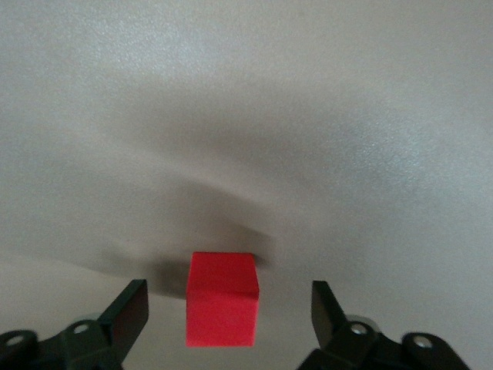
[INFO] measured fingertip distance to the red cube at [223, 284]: 2.7 cm
